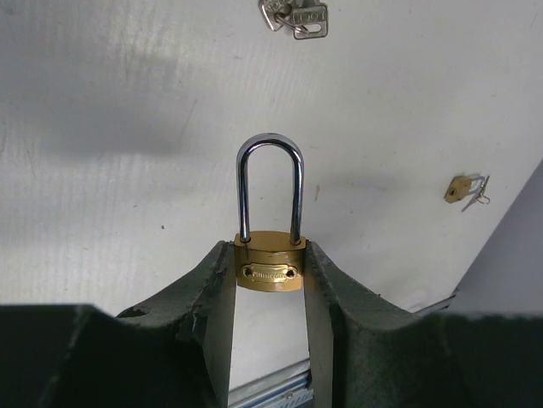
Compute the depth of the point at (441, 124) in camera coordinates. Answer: Somewhere near 31.0 centimeters.
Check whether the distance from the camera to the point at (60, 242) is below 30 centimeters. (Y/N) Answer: Y
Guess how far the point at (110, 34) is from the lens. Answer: Its depth is about 13.4 centimeters.
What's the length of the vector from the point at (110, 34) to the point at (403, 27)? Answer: Around 18.2 centimeters.
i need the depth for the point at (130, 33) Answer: About 13.8 centimeters from the camera.
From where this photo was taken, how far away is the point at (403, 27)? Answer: Estimated at 22.1 centimeters.
